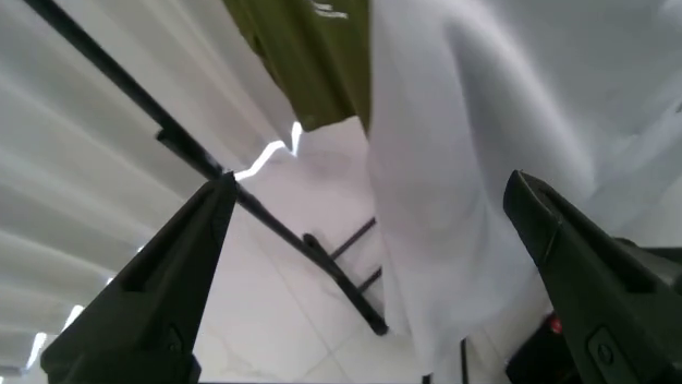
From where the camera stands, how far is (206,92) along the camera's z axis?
3.828 ft

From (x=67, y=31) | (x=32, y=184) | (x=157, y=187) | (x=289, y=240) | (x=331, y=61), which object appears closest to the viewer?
(x=67, y=31)

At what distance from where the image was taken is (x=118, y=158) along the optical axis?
3.634 ft

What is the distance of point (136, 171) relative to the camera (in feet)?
3.837

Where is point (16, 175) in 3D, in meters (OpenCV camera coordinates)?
(-0.910, -0.048, 0.982)

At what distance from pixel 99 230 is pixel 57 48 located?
626 mm

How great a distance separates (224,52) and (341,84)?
0.595 m

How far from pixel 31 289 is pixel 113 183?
1.504 ft

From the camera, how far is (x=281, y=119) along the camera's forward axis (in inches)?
54.23

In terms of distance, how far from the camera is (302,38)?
1.995 ft

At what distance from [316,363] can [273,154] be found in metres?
0.803

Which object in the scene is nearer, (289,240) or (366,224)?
(289,240)

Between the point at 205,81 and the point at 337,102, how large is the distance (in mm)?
620

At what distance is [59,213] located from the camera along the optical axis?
111.2 cm

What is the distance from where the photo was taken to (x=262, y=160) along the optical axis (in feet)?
4.734

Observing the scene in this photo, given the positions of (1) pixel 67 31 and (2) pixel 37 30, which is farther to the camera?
(2) pixel 37 30

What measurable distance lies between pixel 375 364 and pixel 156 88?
1028mm

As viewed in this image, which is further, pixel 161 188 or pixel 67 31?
pixel 161 188

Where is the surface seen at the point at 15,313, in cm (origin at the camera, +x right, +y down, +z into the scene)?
(-111.3, 41.6, 119.8)

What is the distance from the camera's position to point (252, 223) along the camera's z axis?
1318mm

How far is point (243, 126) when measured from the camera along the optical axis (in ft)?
4.346

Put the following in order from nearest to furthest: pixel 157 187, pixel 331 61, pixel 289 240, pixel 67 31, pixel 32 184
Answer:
pixel 67 31, pixel 331 61, pixel 289 240, pixel 32 184, pixel 157 187

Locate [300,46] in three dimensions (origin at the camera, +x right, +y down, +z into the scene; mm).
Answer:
(-73, -257, 624)
